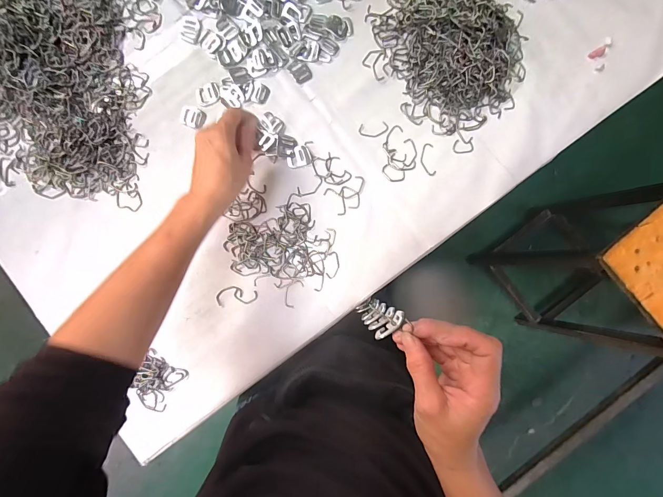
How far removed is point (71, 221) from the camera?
1.472 feet

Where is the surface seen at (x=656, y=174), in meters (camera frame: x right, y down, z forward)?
(1.188, -0.270, 1.194)

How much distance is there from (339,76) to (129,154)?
0.313 m

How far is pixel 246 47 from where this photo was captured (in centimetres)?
45.7

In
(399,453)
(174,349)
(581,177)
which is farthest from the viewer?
(581,177)

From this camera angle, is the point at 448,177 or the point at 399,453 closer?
the point at 399,453

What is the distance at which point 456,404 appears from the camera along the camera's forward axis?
0.812 feet

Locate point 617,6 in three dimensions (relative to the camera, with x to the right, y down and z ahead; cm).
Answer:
(39.6, -33.5, 45.2)

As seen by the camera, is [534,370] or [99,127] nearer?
[99,127]

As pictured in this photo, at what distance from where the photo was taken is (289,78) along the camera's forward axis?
1.502 ft

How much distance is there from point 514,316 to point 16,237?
4.503 feet

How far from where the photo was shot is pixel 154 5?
1.535 ft

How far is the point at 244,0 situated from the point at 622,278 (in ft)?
2.574

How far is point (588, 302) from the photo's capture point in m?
1.346

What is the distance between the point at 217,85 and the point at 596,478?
173.9 cm

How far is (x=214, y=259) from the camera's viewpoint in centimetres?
44.9

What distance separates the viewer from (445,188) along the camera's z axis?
449mm

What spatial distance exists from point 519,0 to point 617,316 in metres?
1.321

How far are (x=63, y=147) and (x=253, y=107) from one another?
0.858 ft

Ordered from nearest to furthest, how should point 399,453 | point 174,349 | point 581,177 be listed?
point 399,453 → point 174,349 → point 581,177

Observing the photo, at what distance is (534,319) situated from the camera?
110.1 centimetres

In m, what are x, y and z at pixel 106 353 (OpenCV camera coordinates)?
(-0.187, 0.087, 0.271)

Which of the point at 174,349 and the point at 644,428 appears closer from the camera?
the point at 174,349
